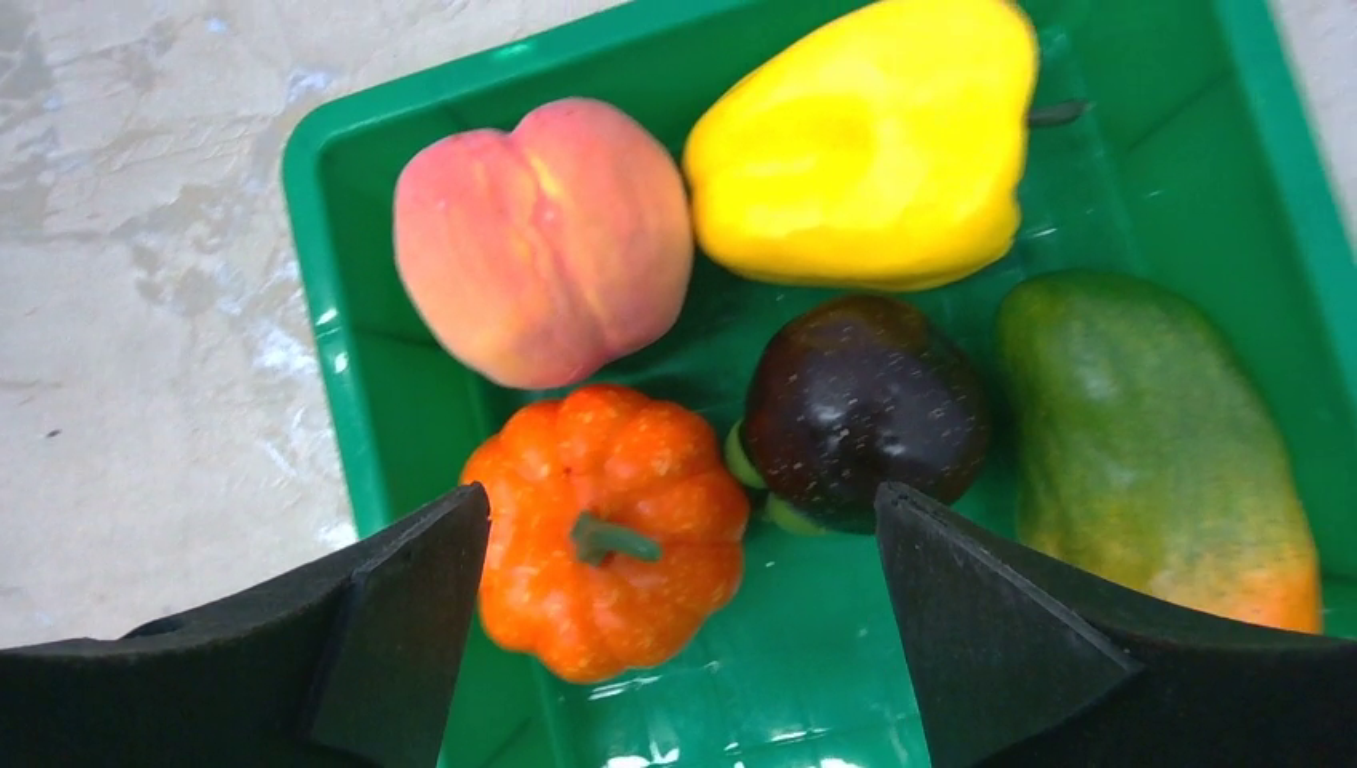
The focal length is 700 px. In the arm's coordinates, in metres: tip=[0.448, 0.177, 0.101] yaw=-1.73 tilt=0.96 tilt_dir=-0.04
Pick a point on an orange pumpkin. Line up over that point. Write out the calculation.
Orange pumpkin: pixel (620, 504)
Spot straight below the gripper: (701, 512)
Offset right in the image: about -0.021 m
Offset up in the image: about 0.002 m
Image right, in the arm's axes = (cos(yaw), sin(yaw)) = (cos(-1.73), sin(-1.73)) = (-0.159, -0.987)
Image up, in the arm's axes = (-sin(yaw), cos(yaw)) = (0.987, -0.159)
Move = offset right * image right + offset up * image up = -0.021 * (-0.159, -0.987) + 0.002 * (0.987, -0.159) = (0.005, 0.020) m
Target = tip + move = (0.448, 0.177) + (0.005, 0.020) = (0.453, 0.197) m
Length of the move = sqrt(0.005^2 + 0.020^2) = 0.021 m
Lined up to begin with (within 0.02 m)? 0.021 >= 0.02, so no
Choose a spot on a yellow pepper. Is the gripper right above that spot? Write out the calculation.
Yellow pepper: pixel (855, 156)
Spot straight below the gripper: (701, 512)
Offset right in the image: about 0.040 m
Offset up in the image: about 0.084 m
Image right, in the arm's axes = (cos(yaw), sin(yaw)) = (cos(-1.73), sin(-1.73)) = (-0.159, -0.987)
Image up, in the arm's axes = (-sin(yaw), cos(yaw)) = (0.987, -0.159)
Move = offset right * image right + offset up * image up = 0.040 * (-0.159, -0.987) + 0.084 * (0.987, -0.159) = (0.077, -0.053) m
Target = tip + move = (0.448, 0.177) + (0.077, -0.053) = (0.525, 0.124) m
Length of the move = sqrt(0.077^2 + (-0.053)^2) = 0.093 m
Lined up (within 0.02 m)? 0.093 >= 0.02, so no
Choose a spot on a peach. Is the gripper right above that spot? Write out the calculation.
Peach: pixel (544, 228)
Spot straight below the gripper: (701, 512)
Offset right in the image: about -0.033 m
Offset up in the image: about 0.067 m
Image right, in the arm's axes = (cos(yaw), sin(yaw)) = (cos(-1.73), sin(-1.73)) = (-0.159, -0.987)
Image up, in the arm's axes = (-sin(yaw), cos(yaw)) = (0.987, -0.159)
Move = offset right * image right + offset up * image up = -0.033 * (-0.159, -0.987) + 0.067 * (0.987, -0.159) = (0.071, 0.022) m
Target = tip + move = (0.448, 0.177) + (0.071, 0.022) = (0.519, 0.199) m
Length of the move = sqrt(0.071^2 + 0.022^2) = 0.074 m
Lined up (within 0.02 m)? 0.074 >= 0.02, so no
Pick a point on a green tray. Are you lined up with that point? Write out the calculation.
Green tray: pixel (1175, 192)
Spot straight below the gripper: (701, 512)
Offset right in the image: about 0.126 m
Offset up in the image: about 0.084 m
Image right, in the arm's axes = (cos(yaw), sin(yaw)) = (cos(-1.73), sin(-1.73)) = (-0.159, -0.987)
Image up, in the arm's axes = (-sin(yaw), cos(yaw)) = (0.987, -0.159)
Move = offset right * image right + offset up * image up = 0.126 * (-0.159, -0.987) + 0.084 * (0.987, -0.159) = (0.063, -0.138) m
Target = tip + move = (0.448, 0.177) + (0.063, -0.138) = (0.511, 0.039) m
Length of the move = sqrt(0.063^2 + (-0.138)^2) = 0.152 m
Lined up (within 0.02 m)? 0.152 >= 0.02, so no
